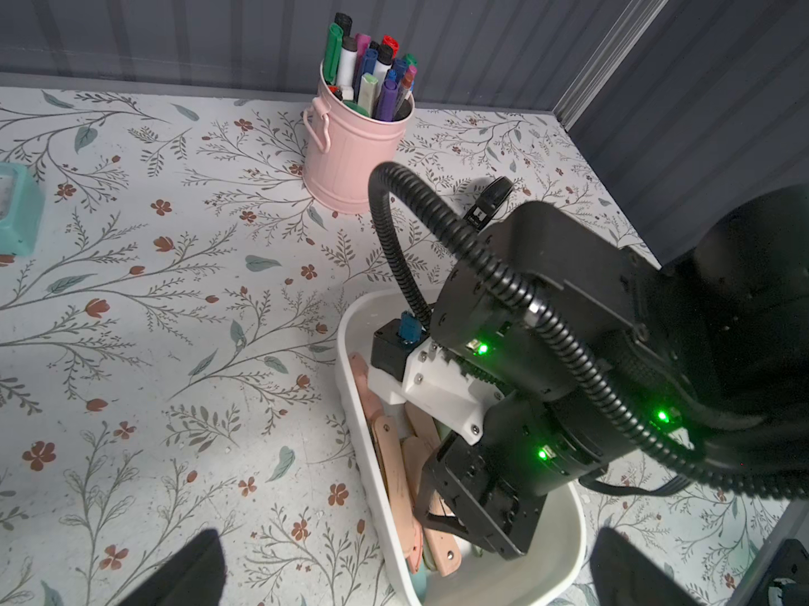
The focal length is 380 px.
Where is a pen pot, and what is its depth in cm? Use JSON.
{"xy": [352, 142], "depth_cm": 35.7}
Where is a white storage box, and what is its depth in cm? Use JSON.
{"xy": [478, 600], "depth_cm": 28.0}
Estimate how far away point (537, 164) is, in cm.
64.1
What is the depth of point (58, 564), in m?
0.225
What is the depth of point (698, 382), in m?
0.134
